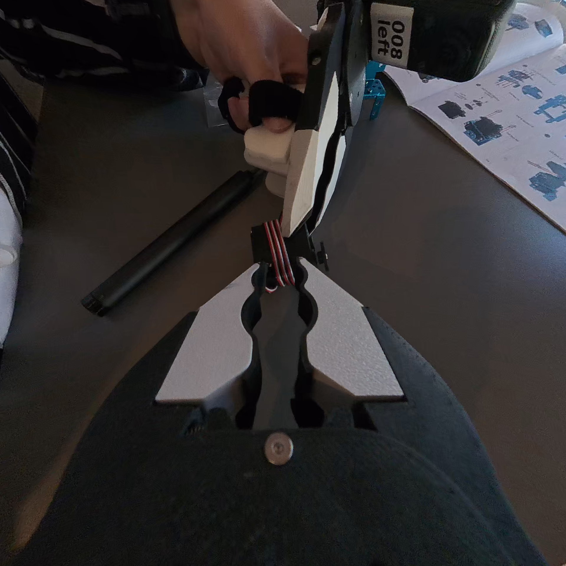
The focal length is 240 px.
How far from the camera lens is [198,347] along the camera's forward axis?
7.8cm

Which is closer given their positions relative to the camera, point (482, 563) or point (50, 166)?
point (482, 563)

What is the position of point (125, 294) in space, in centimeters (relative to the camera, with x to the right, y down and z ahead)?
(-10.9, 0.8, 16.4)

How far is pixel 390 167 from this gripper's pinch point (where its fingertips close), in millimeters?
163

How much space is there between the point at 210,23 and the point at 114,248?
0.173 meters

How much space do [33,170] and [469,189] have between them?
40.4cm

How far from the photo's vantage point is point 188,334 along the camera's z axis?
0.083 m

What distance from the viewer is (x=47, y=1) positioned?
198 millimetres

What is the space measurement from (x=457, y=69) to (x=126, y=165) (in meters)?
0.273

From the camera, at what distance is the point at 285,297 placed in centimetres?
17.5

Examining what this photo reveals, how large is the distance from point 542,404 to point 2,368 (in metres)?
0.343

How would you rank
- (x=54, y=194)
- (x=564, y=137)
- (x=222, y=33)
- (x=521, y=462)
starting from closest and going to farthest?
1. (x=521, y=462)
2. (x=222, y=33)
3. (x=54, y=194)
4. (x=564, y=137)

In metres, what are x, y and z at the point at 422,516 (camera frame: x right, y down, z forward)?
(0.024, 0.041, 0.041)

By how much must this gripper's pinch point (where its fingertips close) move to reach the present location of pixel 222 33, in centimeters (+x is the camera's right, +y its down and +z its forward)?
(-3.9, -15.4, 0.6)

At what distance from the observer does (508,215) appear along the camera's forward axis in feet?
0.684

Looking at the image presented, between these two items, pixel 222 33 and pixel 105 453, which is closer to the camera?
pixel 105 453

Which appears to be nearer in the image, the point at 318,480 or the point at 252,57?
the point at 318,480

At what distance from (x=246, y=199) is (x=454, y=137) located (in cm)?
22.5

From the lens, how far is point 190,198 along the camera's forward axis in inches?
8.27

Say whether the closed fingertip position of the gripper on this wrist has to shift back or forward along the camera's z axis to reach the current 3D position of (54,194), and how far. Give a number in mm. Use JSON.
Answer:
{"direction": "forward", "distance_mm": 56}

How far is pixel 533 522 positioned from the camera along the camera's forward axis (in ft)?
0.413

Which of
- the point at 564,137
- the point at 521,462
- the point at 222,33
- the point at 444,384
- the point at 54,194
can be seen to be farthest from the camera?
the point at 564,137

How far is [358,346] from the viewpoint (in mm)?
79

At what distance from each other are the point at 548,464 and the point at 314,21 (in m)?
0.536

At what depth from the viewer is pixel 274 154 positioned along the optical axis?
0.158 m

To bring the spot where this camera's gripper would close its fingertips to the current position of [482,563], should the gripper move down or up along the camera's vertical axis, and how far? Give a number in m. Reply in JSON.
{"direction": "down", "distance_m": 0.057}

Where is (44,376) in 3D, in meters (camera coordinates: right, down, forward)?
(-0.151, 0.059, 0.150)
